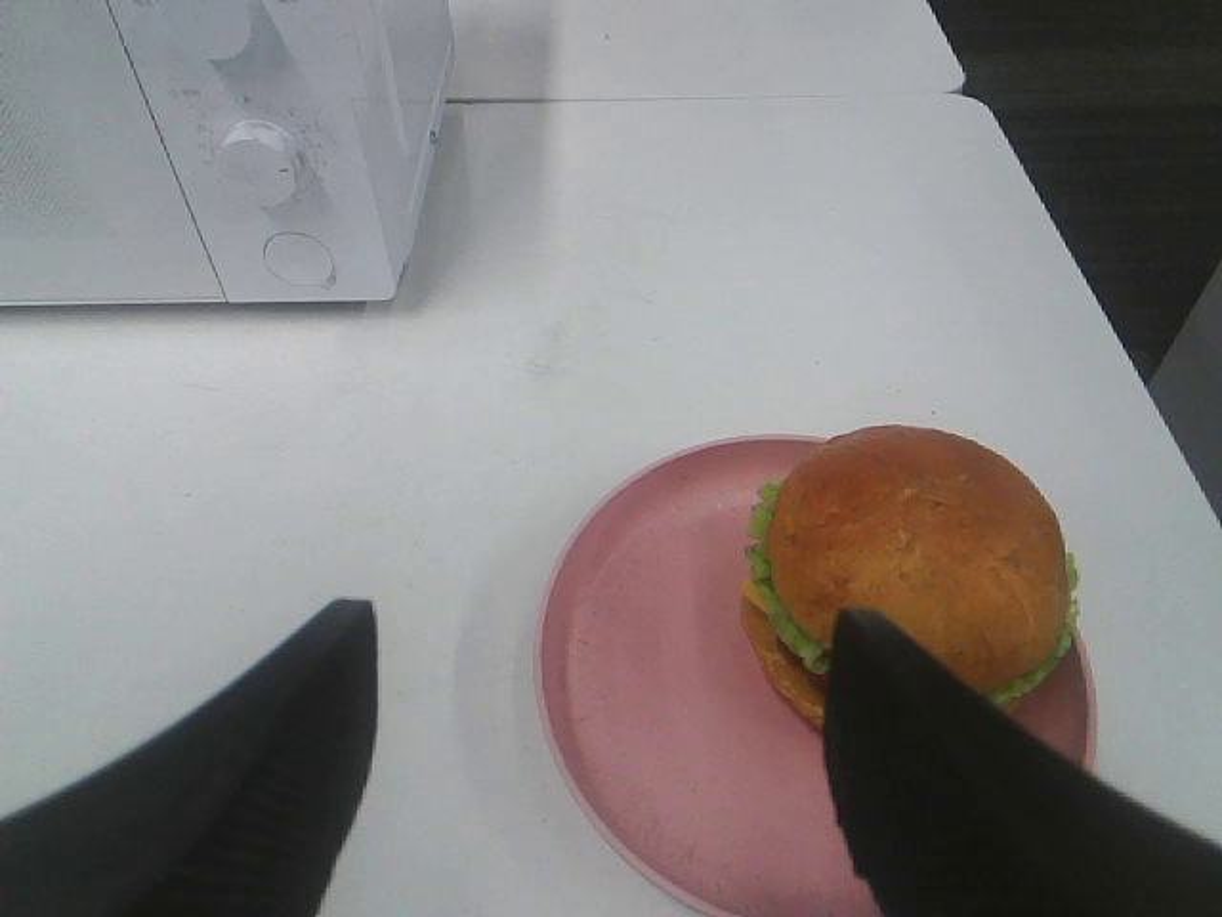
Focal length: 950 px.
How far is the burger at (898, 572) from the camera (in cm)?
32.8
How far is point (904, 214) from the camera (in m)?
0.601
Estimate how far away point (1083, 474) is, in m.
0.456
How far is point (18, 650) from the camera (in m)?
0.402
